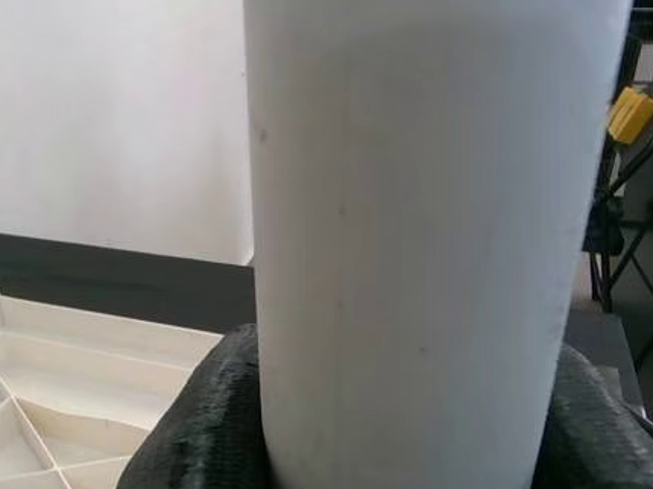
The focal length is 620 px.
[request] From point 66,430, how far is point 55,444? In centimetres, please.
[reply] 1.2
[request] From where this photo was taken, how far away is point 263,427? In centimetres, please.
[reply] 6.6
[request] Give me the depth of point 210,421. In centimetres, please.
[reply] 6.4
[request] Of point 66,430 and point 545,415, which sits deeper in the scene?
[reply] point 66,430
